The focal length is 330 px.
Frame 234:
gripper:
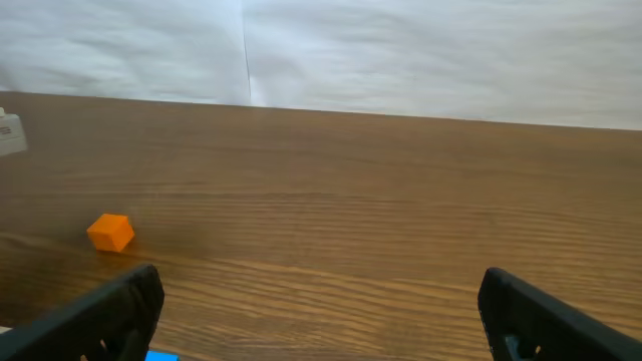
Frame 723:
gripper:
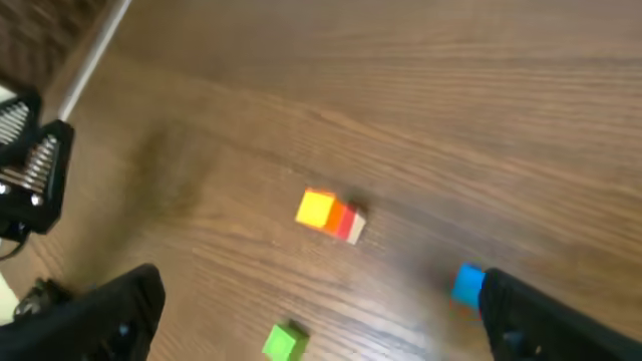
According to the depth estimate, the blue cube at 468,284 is 0.241m from the camera.
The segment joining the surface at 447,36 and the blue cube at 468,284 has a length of 0.263m.
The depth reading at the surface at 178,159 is 0.461m.
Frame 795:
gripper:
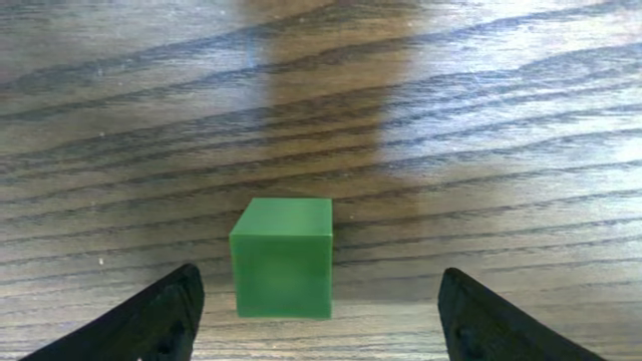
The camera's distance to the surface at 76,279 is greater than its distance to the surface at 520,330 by 0.057m.
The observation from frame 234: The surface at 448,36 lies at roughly 0.525m from the camera.
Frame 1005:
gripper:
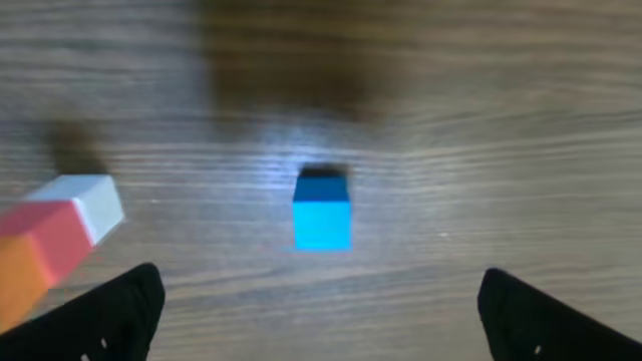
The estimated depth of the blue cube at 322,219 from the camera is 0.148m.
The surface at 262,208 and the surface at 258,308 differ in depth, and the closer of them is the surface at 262,208.
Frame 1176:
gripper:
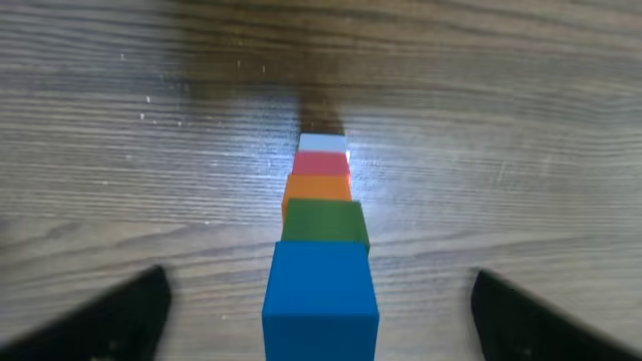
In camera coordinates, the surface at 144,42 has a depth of 0.167m.
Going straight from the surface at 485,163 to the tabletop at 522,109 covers 0.035m.
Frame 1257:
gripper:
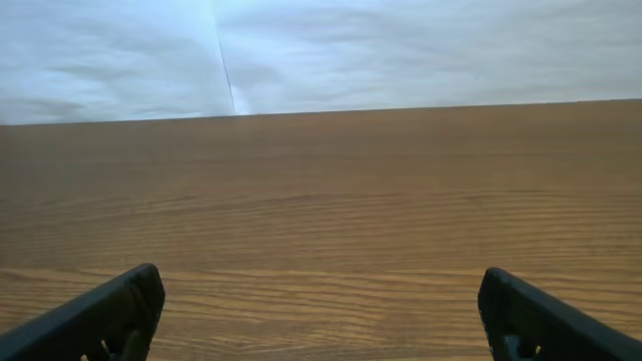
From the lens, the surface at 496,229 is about 0.347m away.
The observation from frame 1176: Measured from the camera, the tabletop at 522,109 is 0.182m away.
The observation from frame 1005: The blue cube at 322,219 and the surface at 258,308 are 0.096m apart.
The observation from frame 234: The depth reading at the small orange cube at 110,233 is 0.317m.
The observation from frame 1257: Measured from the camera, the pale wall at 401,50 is 0.558m away.
